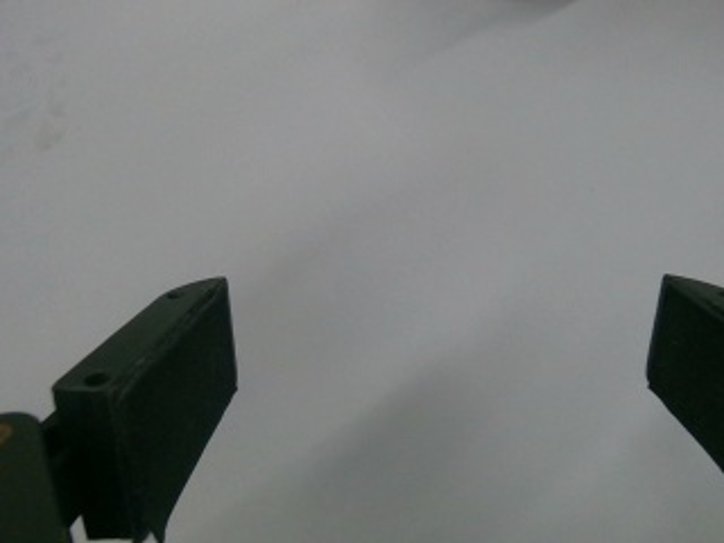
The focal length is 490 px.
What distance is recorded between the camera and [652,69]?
20.2 centimetres

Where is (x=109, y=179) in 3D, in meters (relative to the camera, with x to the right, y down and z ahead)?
(-0.109, -0.040, 0.218)

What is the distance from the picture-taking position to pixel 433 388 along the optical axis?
0.15 metres

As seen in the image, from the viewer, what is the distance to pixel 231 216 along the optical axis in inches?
7.69

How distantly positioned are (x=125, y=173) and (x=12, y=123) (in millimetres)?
83

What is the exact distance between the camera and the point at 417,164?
0.19 meters

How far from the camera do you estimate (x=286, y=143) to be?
8.36 inches

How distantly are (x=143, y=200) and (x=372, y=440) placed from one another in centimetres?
13.9

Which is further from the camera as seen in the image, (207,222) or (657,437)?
(207,222)

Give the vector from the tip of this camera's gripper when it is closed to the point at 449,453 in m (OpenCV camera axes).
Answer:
(0.008, 0.045, 0.024)

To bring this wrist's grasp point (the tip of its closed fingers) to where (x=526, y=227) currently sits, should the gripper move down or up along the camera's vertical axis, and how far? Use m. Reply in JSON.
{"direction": "up", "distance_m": 0.022}

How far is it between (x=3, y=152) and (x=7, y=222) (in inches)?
1.91

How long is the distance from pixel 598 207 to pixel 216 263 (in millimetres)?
140

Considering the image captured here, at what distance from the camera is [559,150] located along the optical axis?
0.19m

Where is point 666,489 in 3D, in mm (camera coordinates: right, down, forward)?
(79, 57, 122)

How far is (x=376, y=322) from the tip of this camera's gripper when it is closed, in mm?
52

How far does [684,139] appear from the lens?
180 mm

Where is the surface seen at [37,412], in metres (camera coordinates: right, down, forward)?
(-0.105, 0.046, 0.164)

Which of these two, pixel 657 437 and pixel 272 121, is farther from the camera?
pixel 272 121

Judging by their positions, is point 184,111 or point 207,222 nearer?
point 207,222

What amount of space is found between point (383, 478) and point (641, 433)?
2.84 inches

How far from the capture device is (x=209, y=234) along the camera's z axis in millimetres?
193

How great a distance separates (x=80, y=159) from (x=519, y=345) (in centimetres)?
20.7

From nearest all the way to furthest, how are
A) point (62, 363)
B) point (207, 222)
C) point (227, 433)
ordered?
point (227, 433) → point (62, 363) → point (207, 222)

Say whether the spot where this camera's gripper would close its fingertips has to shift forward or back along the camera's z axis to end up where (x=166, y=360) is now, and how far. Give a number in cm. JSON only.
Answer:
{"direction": "back", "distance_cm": 3.7}

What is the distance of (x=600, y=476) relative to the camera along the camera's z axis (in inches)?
4.98

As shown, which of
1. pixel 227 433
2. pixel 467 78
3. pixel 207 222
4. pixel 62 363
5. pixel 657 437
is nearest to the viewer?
pixel 657 437
